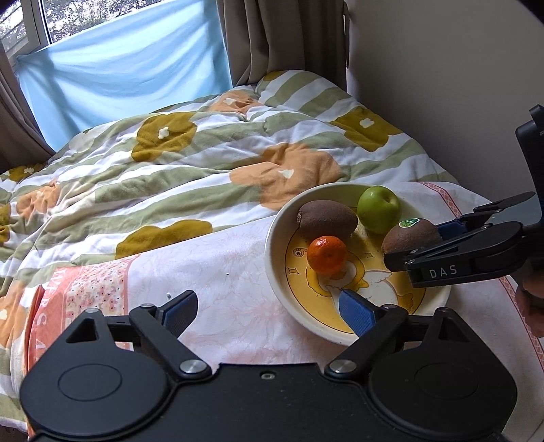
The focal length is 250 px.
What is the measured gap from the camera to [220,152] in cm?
70.1

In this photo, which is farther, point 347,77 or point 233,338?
point 347,77

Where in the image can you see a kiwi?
(326, 215)

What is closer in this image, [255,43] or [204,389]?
[204,389]

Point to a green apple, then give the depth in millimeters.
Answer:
(378, 209), 252 millimeters

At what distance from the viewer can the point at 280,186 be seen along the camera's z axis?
2.001 ft

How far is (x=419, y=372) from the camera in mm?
53

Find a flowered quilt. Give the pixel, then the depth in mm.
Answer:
(204, 163), 706 mm

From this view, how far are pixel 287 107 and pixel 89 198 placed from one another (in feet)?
2.60

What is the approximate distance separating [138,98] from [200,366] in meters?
1.47

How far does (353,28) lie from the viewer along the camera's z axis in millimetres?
882

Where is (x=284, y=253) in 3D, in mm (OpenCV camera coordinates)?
(17, 19, 271)

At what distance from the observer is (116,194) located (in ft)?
2.12

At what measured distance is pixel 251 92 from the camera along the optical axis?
3.346 feet

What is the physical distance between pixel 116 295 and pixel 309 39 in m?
1.32

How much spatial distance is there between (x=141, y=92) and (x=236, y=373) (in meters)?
1.47

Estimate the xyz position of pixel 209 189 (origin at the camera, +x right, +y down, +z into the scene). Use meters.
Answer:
(-0.146, -0.116, 0.609)

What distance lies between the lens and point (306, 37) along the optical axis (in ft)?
3.13

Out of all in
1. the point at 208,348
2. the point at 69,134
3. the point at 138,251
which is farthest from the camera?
the point at 69,134

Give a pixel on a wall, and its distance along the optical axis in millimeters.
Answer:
(441, 68), 586 millimeters

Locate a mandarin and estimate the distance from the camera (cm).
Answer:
[326, 254], 23.8 cm

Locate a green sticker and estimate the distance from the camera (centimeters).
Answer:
(408, 224), 22.1 centimeters

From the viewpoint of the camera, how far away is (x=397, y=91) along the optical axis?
85.9 cm
